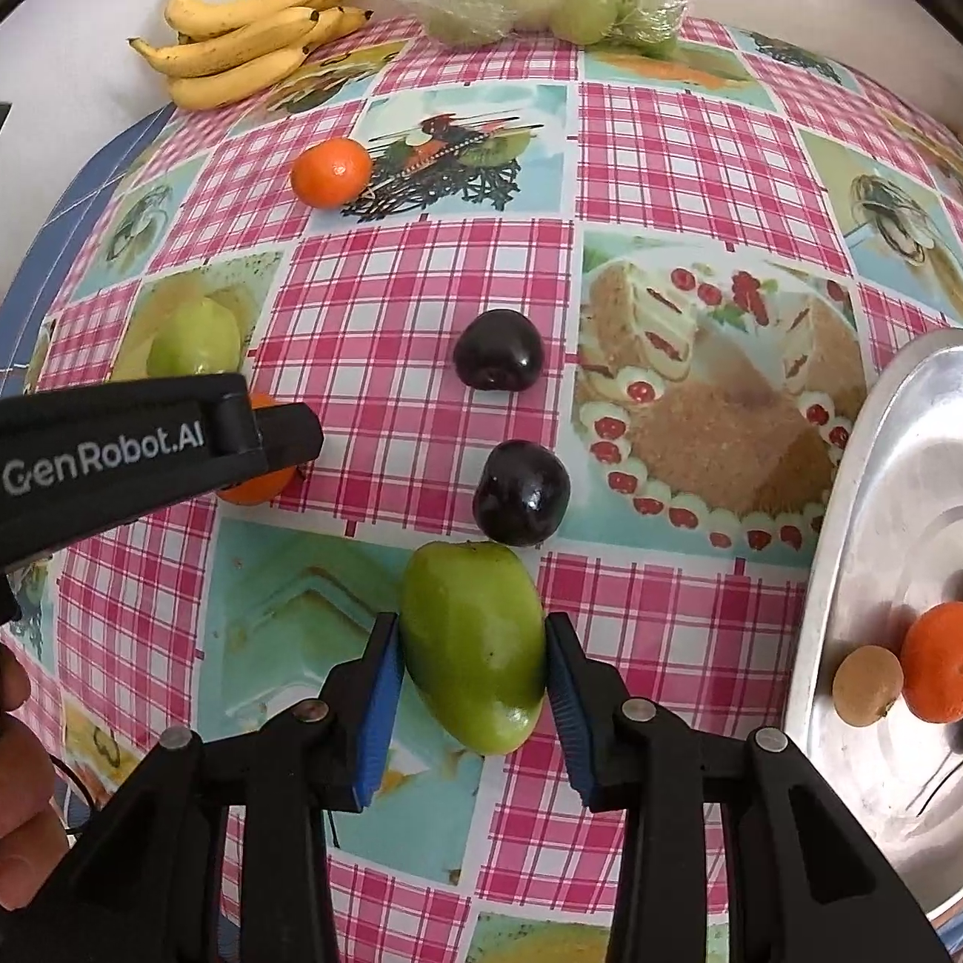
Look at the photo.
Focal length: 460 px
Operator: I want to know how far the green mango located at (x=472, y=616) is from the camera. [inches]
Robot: 4.0 in
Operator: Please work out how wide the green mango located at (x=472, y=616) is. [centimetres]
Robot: 3.4 cm
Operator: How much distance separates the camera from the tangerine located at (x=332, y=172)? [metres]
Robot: 0.146 m
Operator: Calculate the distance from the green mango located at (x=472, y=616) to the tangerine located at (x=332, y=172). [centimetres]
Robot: 18.0 cm
